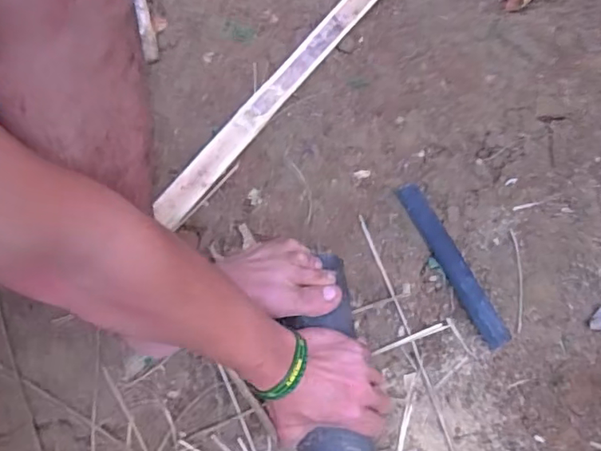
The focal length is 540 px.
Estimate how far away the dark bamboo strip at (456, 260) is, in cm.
62.5
